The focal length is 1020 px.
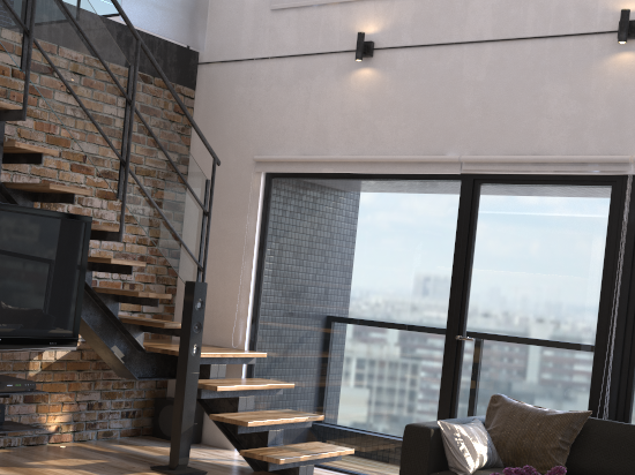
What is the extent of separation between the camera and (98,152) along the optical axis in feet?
18.7

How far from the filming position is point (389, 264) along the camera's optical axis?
6.91 meters

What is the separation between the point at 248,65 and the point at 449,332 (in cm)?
252

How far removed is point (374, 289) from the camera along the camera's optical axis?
6.95 m

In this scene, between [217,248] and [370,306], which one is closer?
[370,306]

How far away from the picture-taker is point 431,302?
6720 mm

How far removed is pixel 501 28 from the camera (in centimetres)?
658

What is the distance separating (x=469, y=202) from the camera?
21.8ft

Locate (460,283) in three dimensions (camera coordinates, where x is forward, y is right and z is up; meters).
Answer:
(6.61, 0.90, -0.29)

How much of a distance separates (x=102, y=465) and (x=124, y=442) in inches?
37.7

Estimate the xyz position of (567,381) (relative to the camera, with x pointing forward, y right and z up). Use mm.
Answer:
(6214, 1479, -860)

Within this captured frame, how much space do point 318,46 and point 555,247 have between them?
87.5 inches

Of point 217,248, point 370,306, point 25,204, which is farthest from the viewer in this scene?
point 217,248

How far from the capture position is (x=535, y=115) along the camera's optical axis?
252 inches

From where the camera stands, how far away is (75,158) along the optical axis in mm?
6854

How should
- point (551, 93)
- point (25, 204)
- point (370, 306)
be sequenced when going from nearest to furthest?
point (25, 204)
point (551, 93)
point (370, 306)

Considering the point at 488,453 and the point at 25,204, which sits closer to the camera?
the point at 488,453

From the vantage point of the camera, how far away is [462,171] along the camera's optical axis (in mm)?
6625

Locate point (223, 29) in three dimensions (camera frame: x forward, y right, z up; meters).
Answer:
(7.79, -0.71, 1.56)

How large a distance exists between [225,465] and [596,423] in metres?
2.44

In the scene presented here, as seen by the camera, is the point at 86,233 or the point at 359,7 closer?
the point at 86,233

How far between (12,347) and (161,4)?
3.16 m

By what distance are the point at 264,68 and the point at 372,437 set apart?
2763 mm
